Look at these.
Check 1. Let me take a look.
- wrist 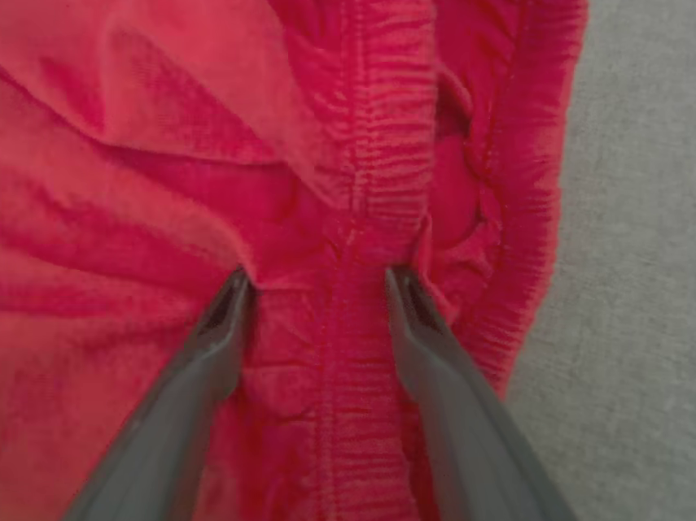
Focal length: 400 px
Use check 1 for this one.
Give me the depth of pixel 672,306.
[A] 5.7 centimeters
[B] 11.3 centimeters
B

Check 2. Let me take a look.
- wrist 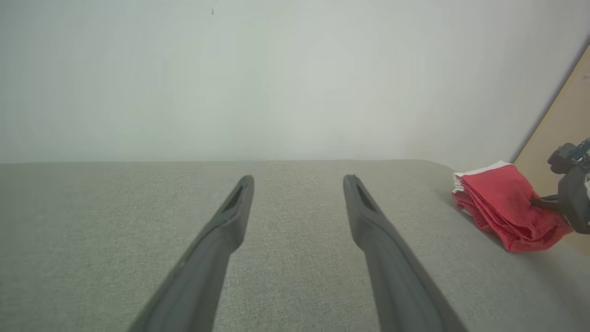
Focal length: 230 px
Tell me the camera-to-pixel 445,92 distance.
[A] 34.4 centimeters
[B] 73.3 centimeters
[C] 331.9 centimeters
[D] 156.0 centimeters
B

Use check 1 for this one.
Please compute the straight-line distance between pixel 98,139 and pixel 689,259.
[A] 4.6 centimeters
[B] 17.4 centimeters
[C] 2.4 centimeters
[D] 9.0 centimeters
B

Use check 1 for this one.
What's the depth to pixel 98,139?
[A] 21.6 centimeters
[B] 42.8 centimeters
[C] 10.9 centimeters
C

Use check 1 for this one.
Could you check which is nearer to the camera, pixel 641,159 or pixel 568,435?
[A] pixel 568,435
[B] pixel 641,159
A

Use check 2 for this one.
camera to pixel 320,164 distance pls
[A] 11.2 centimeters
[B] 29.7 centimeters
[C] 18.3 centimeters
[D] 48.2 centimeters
D

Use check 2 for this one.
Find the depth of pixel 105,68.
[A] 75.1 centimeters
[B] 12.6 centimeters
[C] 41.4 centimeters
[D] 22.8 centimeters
C

